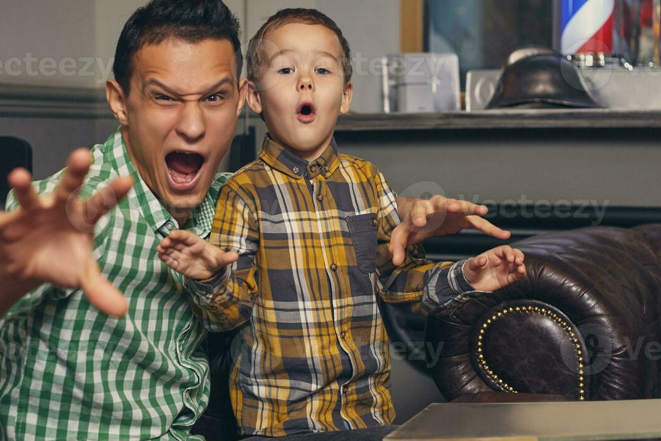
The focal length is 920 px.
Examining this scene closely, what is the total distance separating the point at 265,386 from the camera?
4.44 ft

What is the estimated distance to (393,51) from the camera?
3.18 meters

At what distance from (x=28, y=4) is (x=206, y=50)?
1.56 m

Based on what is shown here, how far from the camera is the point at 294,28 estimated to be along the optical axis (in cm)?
143

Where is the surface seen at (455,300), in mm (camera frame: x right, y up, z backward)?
(187, -120, -1394)

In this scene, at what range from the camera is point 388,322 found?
9.54ft

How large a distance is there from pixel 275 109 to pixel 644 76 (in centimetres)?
166

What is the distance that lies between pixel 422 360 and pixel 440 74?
2.92 ft

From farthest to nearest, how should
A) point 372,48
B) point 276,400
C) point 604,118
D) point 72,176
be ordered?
1. point 372,48
2. point 604,118
3. point 276,400
4. point 72,176

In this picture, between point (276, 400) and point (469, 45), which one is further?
point (469, 45)

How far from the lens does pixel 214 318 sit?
124cm

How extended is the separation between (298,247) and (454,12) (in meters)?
2.11

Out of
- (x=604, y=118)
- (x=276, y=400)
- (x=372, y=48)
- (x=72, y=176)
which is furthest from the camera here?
(x=372, y=48)

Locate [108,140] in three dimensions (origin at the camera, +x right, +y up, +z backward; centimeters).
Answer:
(-32, 11, -131)

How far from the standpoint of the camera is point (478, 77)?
2927 millimetres

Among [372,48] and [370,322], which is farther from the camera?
[372,48]

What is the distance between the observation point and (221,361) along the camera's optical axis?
1.53 meters

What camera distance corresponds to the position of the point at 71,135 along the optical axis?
110 inches

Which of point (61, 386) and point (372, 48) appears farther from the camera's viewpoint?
point (372, 48)

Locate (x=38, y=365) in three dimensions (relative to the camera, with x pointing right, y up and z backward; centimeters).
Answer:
(-36, -18, -114)

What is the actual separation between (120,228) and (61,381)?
0.68 feet

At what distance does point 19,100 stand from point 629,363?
181 cm

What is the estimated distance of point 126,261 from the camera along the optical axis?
1194 millimetres
